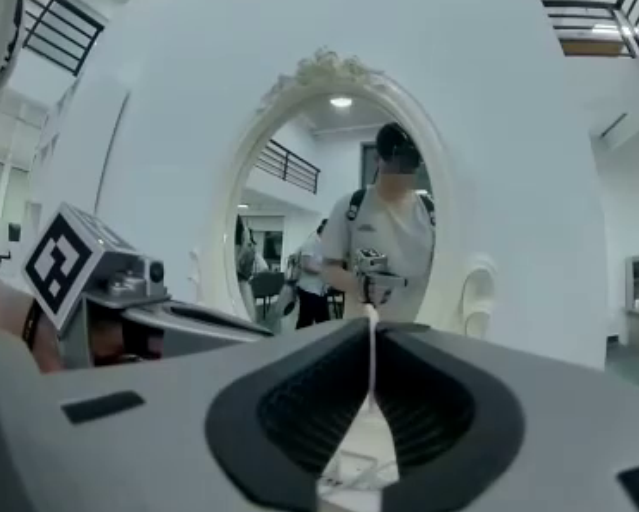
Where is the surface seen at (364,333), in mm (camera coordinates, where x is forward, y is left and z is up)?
(113, -18, -34)

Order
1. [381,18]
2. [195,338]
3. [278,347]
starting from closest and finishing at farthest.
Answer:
[278,347]
[195,338]
[381,18]

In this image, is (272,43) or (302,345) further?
(272,43)

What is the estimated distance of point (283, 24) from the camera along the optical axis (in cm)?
55.4

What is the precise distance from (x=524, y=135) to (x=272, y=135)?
0.53 metres

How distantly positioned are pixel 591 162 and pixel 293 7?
84.7 centimetres

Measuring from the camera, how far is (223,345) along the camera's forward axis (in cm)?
17.8

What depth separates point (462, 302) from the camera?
0.34 metres

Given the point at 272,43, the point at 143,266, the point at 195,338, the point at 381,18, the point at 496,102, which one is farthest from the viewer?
the point at 272,43

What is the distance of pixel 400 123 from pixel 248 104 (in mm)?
394

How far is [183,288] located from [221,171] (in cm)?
30.0

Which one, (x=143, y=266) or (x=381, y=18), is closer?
(x=143, y=266)

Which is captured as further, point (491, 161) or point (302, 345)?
point (491, 161)

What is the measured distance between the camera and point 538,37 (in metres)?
0.28

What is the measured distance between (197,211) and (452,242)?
58.0 centimetres

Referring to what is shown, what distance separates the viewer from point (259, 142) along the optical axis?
0.57 m

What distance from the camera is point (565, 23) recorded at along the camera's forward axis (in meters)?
1.12

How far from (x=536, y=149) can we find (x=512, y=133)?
49 mm

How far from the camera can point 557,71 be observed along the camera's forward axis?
27.8cm

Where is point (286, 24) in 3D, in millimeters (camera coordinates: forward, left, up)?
(546, 121, 619)

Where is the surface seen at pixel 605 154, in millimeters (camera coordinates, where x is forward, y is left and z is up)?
(1831, -3446, 1031)

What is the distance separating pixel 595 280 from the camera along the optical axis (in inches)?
11.09

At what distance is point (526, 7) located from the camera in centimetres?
28.2
